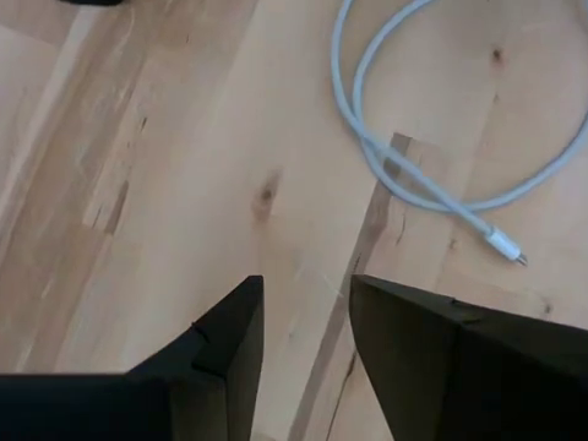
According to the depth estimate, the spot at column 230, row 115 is 20.4cm from the camera.
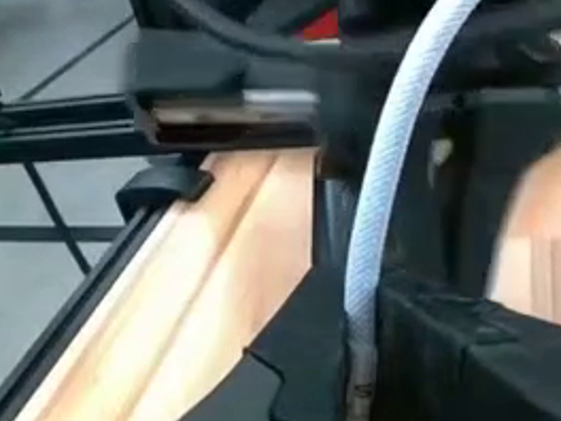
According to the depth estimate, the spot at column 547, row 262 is 29.9cm from the camera.
